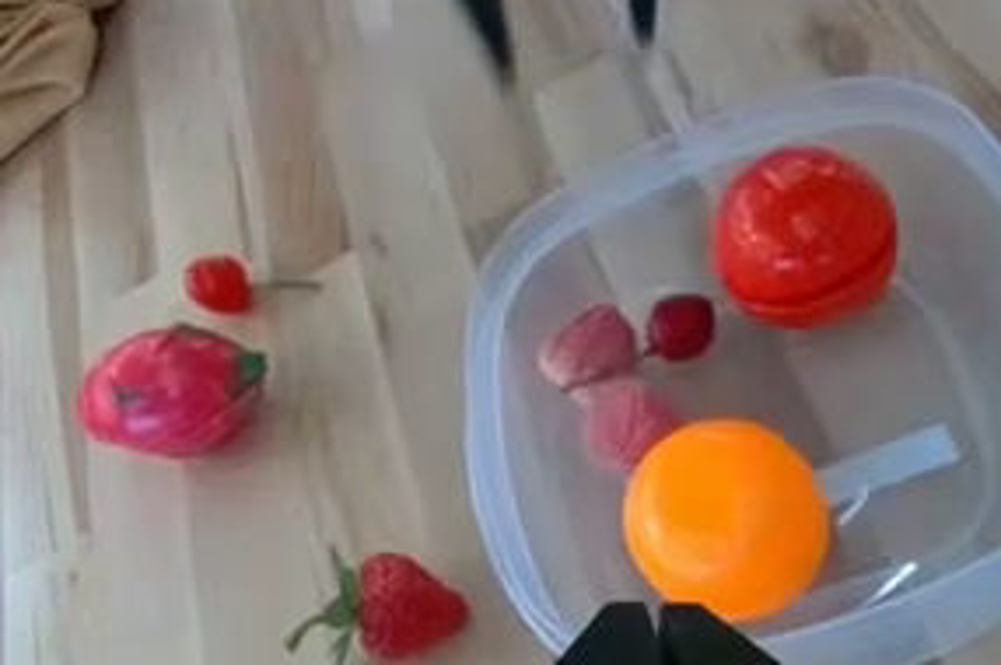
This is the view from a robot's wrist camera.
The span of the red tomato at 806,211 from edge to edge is 4.9 cm.
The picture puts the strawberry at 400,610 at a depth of 34.2 cm.
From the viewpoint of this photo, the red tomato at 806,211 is 30.9 cm away.
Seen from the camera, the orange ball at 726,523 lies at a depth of 28.4 cm.
